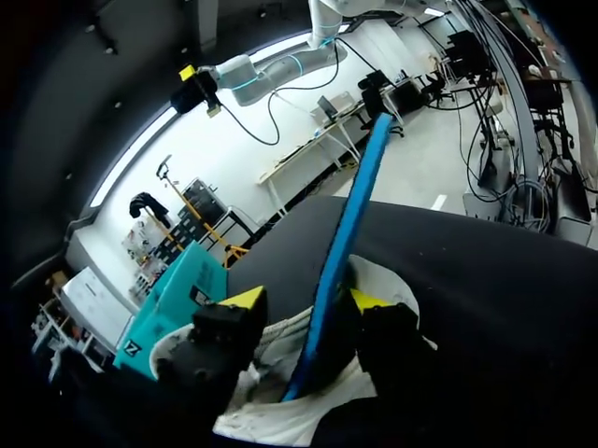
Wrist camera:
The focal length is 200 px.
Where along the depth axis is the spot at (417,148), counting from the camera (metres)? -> 2.079 m
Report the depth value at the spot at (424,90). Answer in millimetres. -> 2614 mm
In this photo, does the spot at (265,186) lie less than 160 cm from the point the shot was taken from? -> no
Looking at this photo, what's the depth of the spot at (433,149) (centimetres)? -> 180.6 cm
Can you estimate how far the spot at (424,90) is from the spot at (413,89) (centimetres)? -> 37.0 cm
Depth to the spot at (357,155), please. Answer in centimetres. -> 294.3 cm
